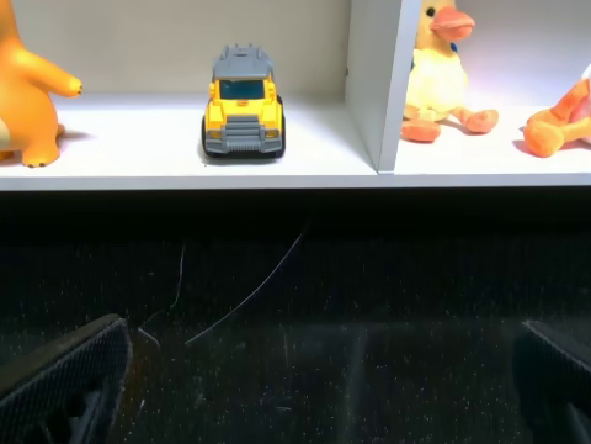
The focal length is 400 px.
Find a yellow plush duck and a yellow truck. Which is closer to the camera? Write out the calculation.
Yellow plush duck: pixel (436, 79), depth ~ 33.6 cm
Yellow truck: pixel (243, 130), depth ~ 28.1 cm
Compare the depths: 28.1 < 33.6
Closer: yellow truck
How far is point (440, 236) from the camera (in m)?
0.396
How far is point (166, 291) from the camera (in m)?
0.326
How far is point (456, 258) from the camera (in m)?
0.369
